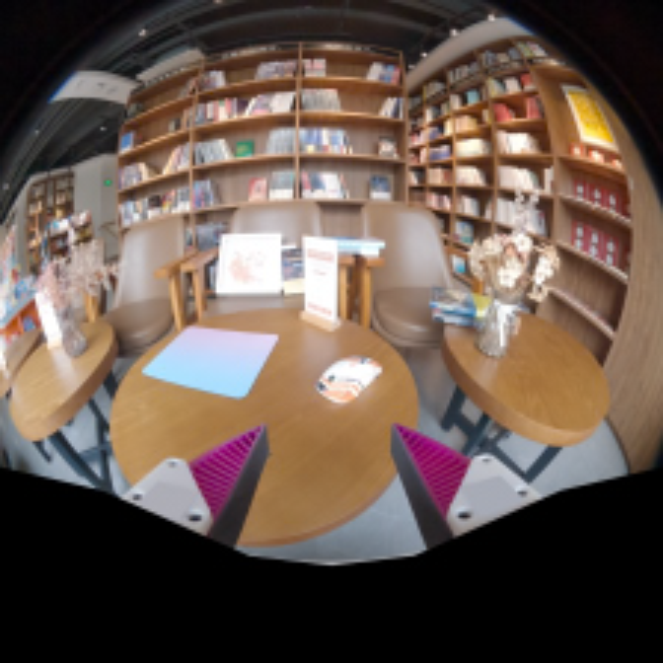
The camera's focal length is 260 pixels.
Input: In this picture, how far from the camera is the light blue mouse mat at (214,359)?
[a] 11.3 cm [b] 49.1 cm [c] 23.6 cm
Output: [b]
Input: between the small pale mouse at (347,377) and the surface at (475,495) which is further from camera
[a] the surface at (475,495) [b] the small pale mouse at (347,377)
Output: [b]
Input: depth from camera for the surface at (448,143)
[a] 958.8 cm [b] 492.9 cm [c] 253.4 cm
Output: [c]
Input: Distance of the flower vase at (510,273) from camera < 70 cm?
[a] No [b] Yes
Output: [b]
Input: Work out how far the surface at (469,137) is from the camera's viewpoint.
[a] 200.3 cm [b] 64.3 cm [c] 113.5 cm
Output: [a]
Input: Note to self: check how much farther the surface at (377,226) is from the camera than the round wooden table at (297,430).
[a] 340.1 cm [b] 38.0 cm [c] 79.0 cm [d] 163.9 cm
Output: [c]
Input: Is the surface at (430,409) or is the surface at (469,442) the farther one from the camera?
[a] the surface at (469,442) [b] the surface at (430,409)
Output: [b]
